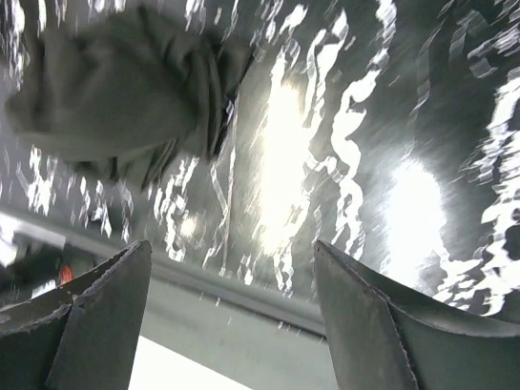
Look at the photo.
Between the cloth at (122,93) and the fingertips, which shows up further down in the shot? the fingertips
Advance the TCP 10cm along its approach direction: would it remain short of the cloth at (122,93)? yes
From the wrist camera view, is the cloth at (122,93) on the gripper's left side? yes
